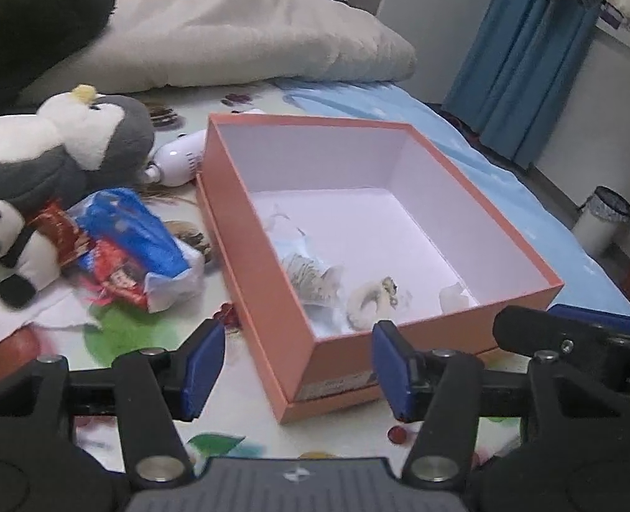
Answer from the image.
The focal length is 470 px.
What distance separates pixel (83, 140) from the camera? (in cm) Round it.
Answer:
47 cm
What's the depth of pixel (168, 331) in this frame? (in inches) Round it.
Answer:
17 in
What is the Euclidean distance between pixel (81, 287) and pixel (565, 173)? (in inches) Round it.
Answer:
96 in
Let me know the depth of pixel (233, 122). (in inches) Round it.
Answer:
22 in
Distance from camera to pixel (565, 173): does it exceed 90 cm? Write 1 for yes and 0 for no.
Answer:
1
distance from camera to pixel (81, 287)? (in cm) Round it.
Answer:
44 cm
